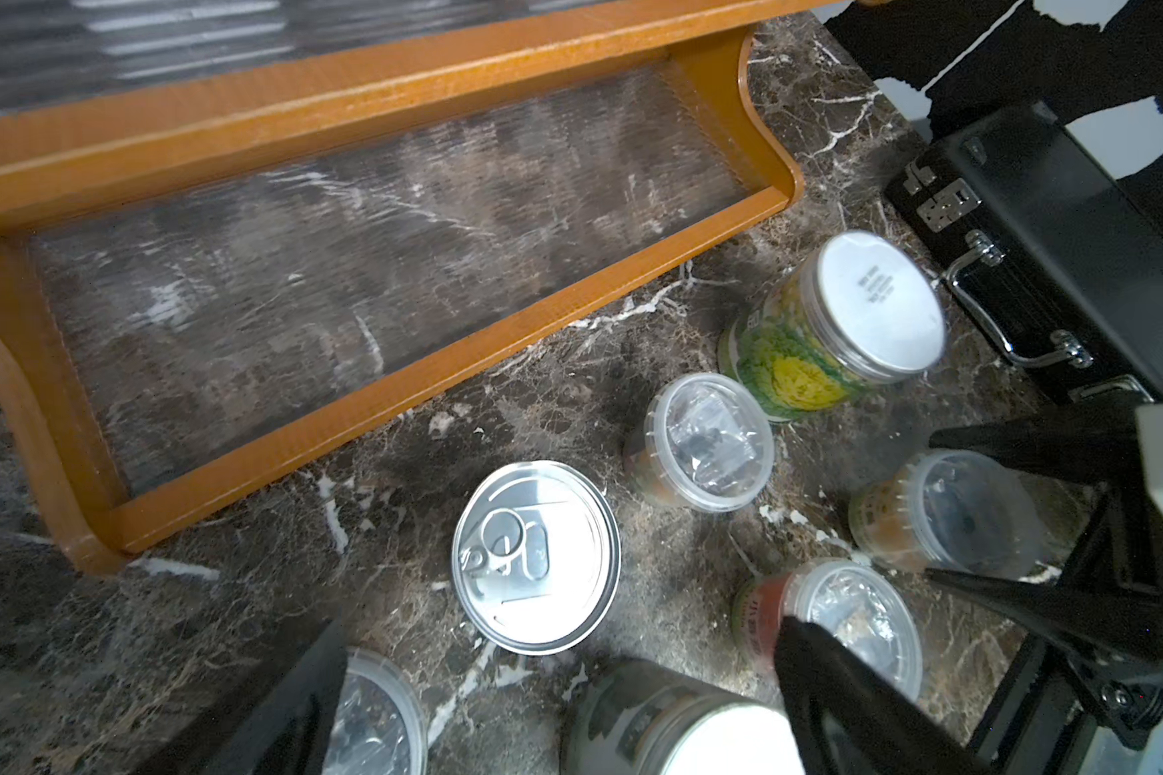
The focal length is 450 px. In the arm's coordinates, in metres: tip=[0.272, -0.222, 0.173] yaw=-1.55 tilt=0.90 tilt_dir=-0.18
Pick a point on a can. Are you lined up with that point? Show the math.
Can: pixel (535, 555)
Where the gripper would land if lowered vertically: (501, 620)
Gap right in the picture ~ 0.013 m
Gap up in the picture ~ 0.024 m
Picture right, in the arm's axes = (cos(yaw), sin(yaw)) = (cos(-1.55), sin(-1.55)) = (0.021, -1.000)
Picture up, in the arm's axes = (-sin(yaw), cos(yaw)) = (1.000, 0.021)
Move = gap right * picture right + gap up * picture up = 0.013 * (0.021, -1.000) + 0.024 * (1.000, 0.021) = (0.024, -0.012) m
Target = tip + move = (0.272, -0.222) + (0.024, -0.012) = (0.296, -0.234) m
Length of the move = sqrt(0.024**2 + (-0.012)**2) = 0.027 m
Lined up (within 0.02 m)? 0.027 >= 0.02, so no
